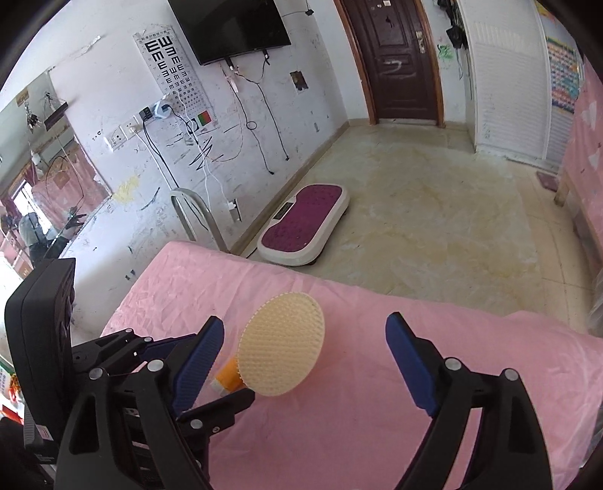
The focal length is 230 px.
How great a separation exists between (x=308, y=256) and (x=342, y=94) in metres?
2.228

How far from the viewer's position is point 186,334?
0.678 feet

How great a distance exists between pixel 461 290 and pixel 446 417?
1079mm

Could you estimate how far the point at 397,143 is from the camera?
1.891m

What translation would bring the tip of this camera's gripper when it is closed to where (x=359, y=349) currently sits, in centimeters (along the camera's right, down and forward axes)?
(4.0, 2.9, 2.4)

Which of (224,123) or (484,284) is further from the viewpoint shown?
(224,123)

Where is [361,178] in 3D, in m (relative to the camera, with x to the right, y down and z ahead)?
(0.453, -0.599, 1.648)

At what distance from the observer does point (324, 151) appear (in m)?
2.118

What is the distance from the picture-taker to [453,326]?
0.136 metres

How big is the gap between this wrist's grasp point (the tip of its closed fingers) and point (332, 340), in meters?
0.048

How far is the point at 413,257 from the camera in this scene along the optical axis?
1069mm

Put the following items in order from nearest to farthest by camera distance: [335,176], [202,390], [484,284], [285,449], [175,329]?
[285,449]
[202,390]
[175,329]
[484,284]
[335,176]

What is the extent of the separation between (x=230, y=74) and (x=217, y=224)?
961mm

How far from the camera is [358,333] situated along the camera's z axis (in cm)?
16.1

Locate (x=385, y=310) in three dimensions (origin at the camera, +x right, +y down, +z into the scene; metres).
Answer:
(0.063, 0.041, 0.166)

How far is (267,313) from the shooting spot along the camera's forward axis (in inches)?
6.49

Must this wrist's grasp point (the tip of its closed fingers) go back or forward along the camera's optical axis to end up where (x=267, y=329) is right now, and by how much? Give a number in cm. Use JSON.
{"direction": "forward", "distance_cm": 2.8}

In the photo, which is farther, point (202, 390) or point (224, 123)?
point (224, 123)

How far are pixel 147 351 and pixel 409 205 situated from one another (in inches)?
57.72

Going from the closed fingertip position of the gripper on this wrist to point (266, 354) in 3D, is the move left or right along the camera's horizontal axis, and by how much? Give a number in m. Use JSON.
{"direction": "left", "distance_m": 0.026}

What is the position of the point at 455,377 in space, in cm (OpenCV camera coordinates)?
(5.4, 4.3, 6.0)

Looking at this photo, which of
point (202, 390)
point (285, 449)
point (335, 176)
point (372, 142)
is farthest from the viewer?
point (372, 142)

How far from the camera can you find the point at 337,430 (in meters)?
0.118

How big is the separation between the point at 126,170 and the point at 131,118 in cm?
25.3

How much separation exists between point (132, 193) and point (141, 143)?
238 mm

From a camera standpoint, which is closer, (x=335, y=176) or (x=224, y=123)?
(x=224, y=123)

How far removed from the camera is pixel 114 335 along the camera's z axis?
0.470 feet
